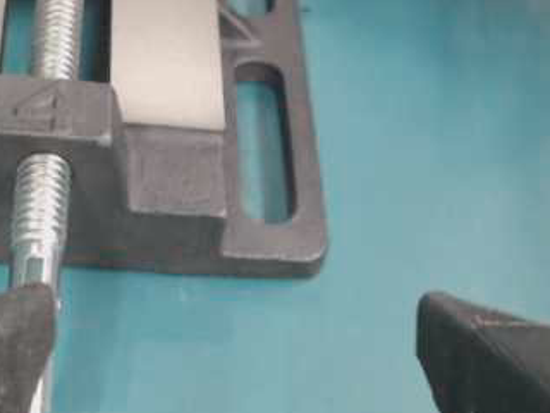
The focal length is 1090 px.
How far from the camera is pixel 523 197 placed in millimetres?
377

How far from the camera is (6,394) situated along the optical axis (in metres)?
0.14

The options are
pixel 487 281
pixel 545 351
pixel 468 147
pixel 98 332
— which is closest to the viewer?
pixel 545 351

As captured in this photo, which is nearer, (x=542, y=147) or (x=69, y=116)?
(x=69, y=116)

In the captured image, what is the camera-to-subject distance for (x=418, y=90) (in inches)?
15.76

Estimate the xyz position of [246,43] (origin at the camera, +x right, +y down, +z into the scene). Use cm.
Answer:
(-1.0, -5.7, 38.4)

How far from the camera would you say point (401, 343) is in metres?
0.33

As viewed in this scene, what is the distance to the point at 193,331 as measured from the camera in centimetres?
31.5

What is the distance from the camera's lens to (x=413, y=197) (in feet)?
1.20

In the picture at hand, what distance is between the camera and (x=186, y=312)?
31.9cm

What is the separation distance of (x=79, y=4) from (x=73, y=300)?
89mm

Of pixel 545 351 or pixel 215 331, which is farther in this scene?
pixel 215 331

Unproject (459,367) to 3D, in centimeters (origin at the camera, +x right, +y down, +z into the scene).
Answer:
(2.5, 2.2, 14.7)

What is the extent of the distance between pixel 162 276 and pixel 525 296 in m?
0.12

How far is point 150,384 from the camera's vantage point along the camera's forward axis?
11.85 inches

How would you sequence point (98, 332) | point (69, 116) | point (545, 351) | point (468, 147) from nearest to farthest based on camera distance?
point (545, 351) < point (69, 116) < point (98, 332) < point (468, 147)

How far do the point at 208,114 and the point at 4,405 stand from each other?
0.20 meters

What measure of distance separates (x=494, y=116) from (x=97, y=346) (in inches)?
6.91

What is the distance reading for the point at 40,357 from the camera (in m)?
0.16

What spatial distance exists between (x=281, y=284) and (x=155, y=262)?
0.04 m

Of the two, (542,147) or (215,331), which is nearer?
(215,331)

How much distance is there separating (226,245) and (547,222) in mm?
116

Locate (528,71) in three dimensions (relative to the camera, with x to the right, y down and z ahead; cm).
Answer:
(9.6, -5.1, 42.0)
